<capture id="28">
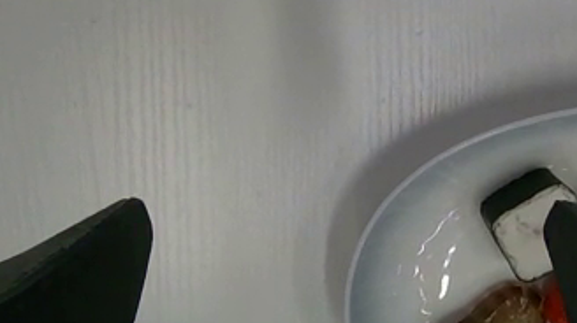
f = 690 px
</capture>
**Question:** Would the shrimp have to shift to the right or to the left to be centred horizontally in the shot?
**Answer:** left

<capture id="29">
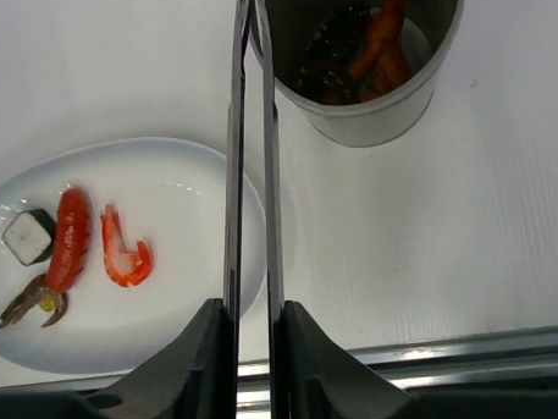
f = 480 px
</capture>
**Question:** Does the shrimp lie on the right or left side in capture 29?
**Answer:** left

